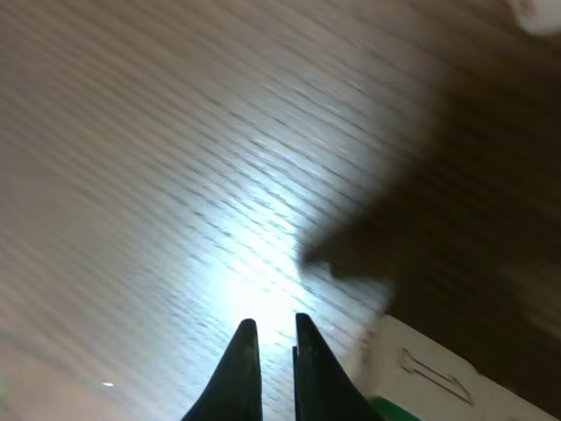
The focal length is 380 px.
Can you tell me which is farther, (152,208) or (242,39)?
(152,208)

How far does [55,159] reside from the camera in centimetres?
12.4

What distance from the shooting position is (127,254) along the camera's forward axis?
0.128m

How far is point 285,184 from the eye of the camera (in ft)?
0.339

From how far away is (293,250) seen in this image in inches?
4.31

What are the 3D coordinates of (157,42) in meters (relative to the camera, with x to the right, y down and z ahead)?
(-0.033, -0.045, 0.101)

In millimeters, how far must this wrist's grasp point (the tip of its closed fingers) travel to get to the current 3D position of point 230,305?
31

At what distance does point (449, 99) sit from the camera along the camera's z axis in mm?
85

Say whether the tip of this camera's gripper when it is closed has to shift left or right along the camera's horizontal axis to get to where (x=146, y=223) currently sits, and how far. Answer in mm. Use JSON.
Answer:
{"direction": "left", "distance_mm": 40}

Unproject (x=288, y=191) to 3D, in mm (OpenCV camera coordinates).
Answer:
(2, -5, 104)

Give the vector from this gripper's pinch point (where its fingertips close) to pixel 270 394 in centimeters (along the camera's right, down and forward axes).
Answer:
(0.1, 2.9, 3.6)

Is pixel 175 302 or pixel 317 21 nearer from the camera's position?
pixel 317 21

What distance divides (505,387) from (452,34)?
3.60 inches

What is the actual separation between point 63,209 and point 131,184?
3.3 cm

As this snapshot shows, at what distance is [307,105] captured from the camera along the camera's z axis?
0.095 meters

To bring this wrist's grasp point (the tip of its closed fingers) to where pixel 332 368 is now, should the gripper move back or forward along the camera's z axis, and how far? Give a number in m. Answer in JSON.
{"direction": "back", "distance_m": 0.028}

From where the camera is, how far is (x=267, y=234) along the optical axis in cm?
11.0

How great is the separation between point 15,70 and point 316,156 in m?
0.101

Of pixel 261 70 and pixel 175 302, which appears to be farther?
pixel 175 302

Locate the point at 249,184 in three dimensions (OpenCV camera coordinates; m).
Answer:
(-0.009, -0.007, 0.107)

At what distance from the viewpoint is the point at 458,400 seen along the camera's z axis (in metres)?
0.092

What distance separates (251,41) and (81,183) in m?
0.075

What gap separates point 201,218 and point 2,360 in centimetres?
14.2

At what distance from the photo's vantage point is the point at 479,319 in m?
0.100

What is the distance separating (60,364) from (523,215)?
18.1 cm
